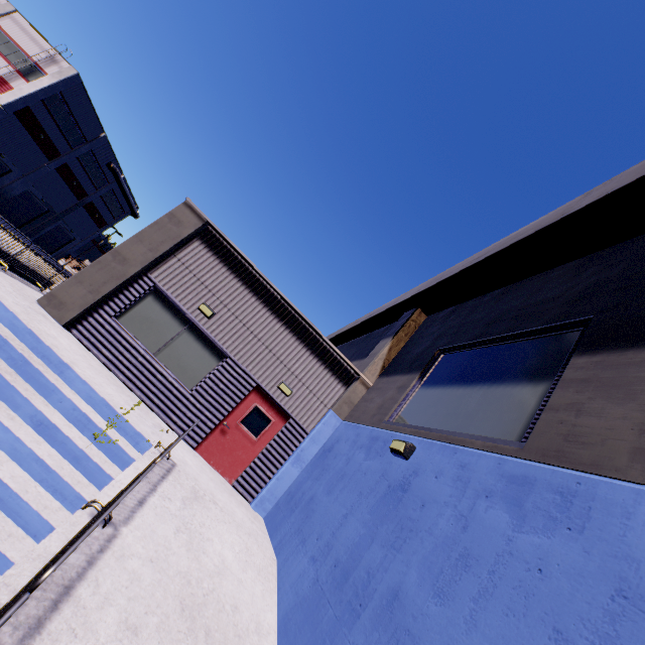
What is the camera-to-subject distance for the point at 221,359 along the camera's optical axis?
9.89m

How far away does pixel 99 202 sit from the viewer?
4694 cm

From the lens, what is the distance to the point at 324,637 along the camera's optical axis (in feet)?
14.2

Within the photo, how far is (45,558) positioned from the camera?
3.29m

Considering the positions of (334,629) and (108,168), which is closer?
(334,629)

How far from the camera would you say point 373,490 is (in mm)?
6070

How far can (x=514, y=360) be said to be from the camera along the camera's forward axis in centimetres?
609

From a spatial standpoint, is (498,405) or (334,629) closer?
(334,629)

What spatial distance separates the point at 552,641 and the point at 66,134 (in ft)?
166

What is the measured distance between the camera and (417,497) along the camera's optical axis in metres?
5.03

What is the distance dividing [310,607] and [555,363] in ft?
17.8

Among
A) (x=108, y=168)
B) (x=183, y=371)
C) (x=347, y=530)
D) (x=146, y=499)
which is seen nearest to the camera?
(x=146, y=499)

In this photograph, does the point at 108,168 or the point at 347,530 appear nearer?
the point at 347,530

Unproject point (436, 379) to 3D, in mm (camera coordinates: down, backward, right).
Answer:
(1389, -7867, 2790)

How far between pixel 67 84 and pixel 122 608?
147 ft

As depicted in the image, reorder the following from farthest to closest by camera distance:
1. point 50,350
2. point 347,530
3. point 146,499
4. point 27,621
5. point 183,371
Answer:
point 183,371 > point 50,350 > point 347,530 > point 146,499 > point 27,621

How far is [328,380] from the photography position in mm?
10609

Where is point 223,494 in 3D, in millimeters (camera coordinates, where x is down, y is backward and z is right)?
(4096, -7688, -2366)

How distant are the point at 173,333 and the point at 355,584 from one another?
25.7ft

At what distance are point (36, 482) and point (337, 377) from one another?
7.63 m

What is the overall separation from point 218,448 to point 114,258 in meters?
6.26

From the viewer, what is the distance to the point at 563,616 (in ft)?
8.74

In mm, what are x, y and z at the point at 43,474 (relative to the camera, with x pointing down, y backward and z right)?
(2214, -4707, -4067)
